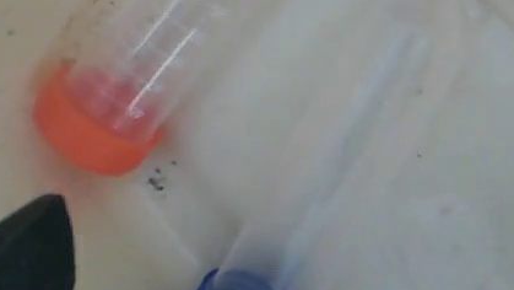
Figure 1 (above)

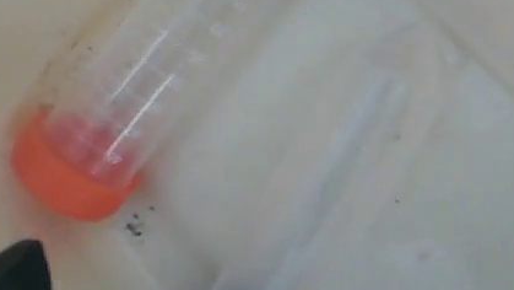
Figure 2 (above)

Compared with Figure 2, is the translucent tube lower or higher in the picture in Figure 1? higher
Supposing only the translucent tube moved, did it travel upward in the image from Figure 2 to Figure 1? yes
